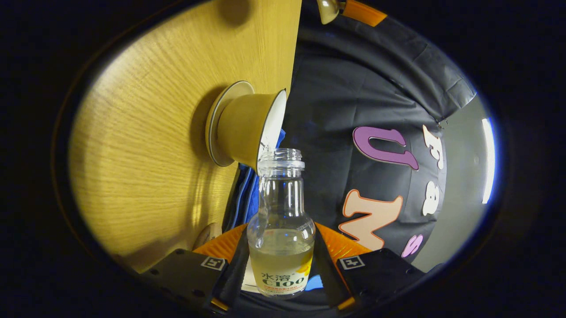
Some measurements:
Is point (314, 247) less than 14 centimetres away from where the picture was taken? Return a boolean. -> True
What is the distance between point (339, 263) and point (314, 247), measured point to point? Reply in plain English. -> Just about 4.3 centimetres.
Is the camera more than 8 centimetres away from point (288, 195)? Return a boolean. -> True
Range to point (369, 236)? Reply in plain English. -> About 43.0 centimetres.
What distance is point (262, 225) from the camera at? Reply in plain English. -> Around 9.8 centimetres.
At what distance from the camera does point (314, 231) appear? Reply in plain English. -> Point (314, 231) sits about 10.6 centimetres away.
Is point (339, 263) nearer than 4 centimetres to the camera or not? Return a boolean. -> False
